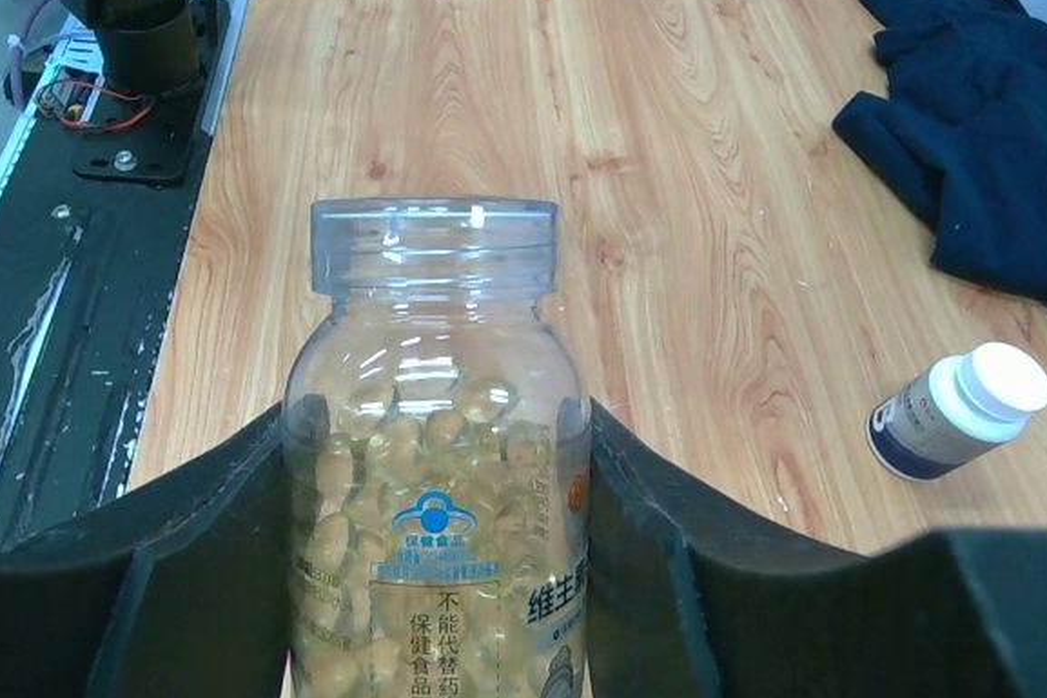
required jaw opening for the vial seen at x=977, y=399 - 5.0 centimetres
the vial seen at x=977, y=399 actual length - 9.5 centimetres
lens-to-vial seen at x=977, y=399 distance - 35.2 centimetres
